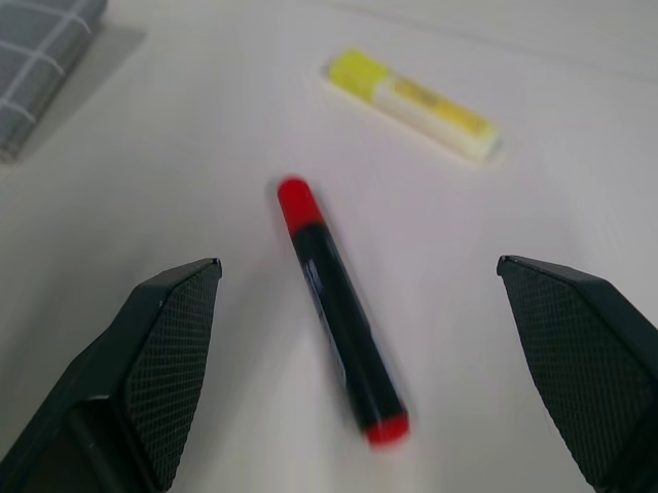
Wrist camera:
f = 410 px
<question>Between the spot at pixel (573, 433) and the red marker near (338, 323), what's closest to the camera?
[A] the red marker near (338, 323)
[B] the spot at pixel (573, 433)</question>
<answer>B</answer>
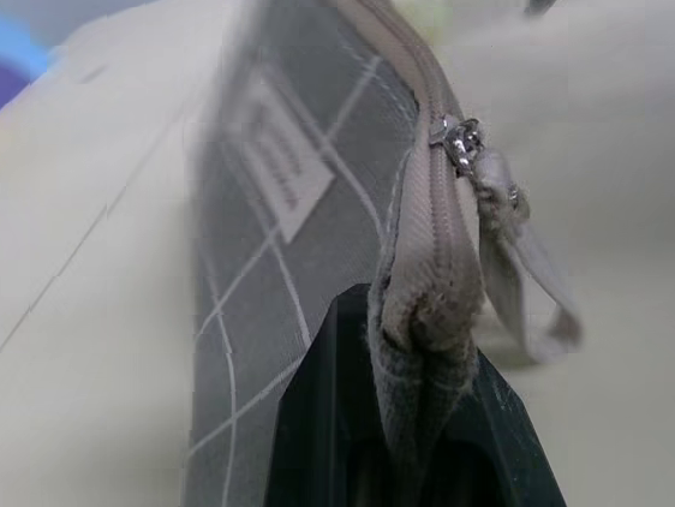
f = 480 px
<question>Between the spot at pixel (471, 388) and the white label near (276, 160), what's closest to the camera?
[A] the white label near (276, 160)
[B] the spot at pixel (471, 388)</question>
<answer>B</answer>
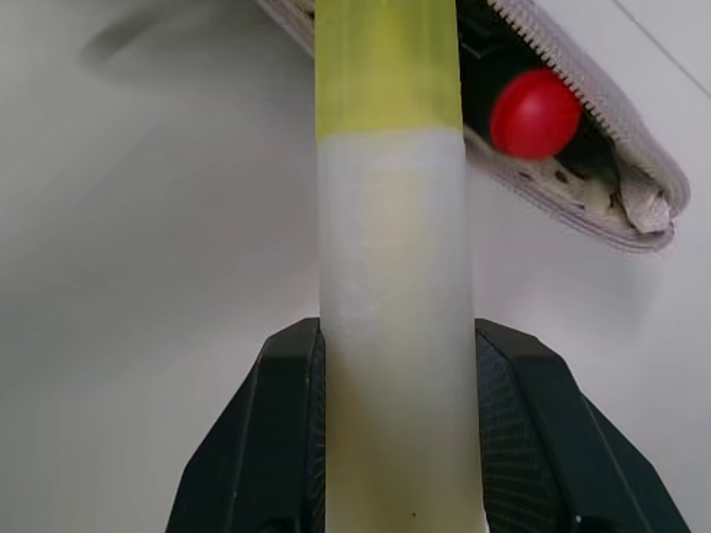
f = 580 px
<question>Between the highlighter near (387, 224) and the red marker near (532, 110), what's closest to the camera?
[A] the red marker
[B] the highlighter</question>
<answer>B</answer>
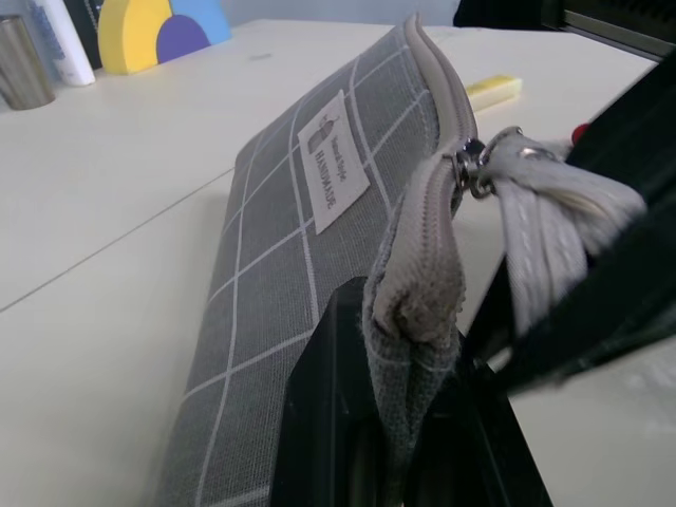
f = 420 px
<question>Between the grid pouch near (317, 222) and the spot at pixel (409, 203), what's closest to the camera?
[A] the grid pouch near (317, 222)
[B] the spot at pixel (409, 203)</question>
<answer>B</answer>
